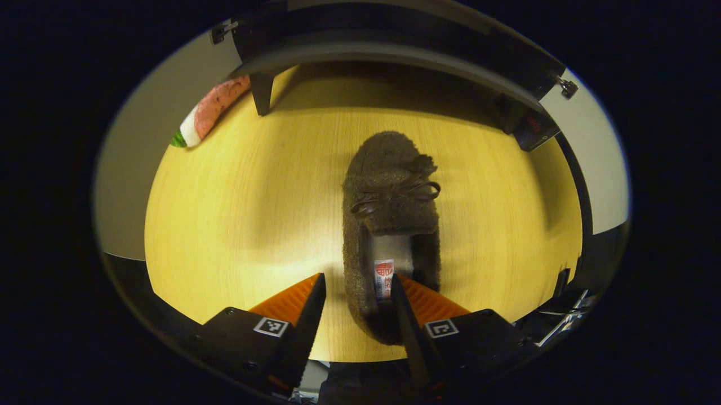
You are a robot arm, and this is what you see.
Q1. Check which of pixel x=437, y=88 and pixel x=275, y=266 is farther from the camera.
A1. pixel x=437, y=88

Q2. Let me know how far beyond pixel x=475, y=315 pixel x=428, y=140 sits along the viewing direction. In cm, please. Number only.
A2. 16.5

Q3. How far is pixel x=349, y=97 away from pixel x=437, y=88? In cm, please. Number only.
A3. 18.1

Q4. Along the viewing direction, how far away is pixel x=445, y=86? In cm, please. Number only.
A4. 26.5

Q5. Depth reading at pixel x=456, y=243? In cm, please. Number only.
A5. 18.7

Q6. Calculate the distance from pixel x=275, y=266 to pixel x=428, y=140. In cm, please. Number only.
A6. 27.4

